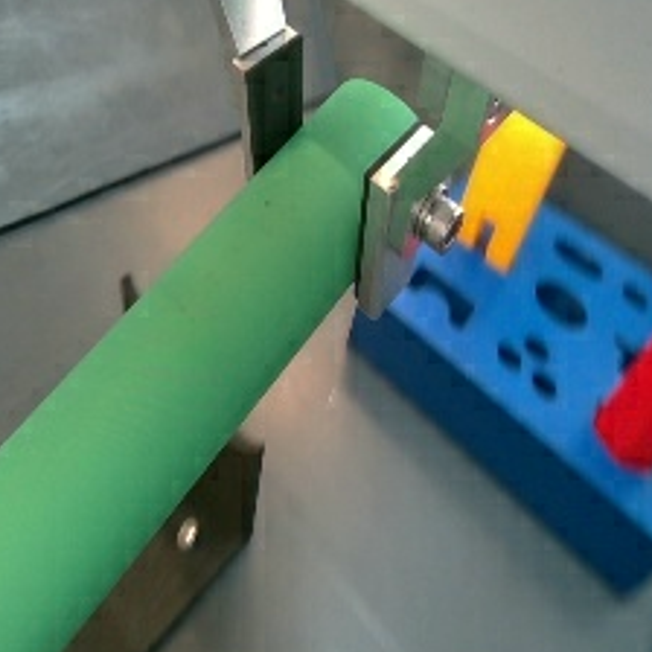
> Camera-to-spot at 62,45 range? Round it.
0.40 m.
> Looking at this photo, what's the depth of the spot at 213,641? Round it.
0.24 m.
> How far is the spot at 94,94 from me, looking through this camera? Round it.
0.42 m.
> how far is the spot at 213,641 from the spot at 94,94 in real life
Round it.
0.38 m.
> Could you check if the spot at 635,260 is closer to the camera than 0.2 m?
No.
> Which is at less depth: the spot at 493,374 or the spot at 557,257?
The spot at 493,374.
